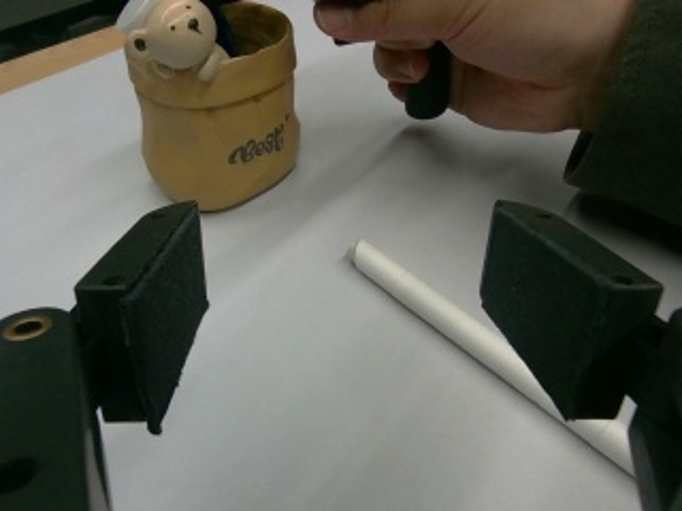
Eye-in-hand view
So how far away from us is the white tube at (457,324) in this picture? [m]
approx. 0.190m
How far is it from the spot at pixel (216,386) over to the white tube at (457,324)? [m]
approx. 0.099m
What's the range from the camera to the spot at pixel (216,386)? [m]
approx. 0.177m
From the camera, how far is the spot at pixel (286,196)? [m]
approx. 0.253m
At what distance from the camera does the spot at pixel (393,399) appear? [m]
approx. 0.177m
